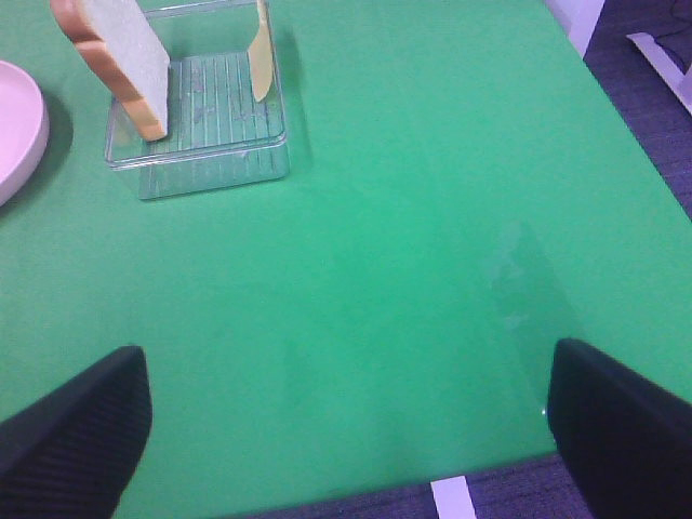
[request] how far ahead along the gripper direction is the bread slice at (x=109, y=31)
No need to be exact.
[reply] Around 32cm to go.
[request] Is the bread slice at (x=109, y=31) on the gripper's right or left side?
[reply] Hmm, left.
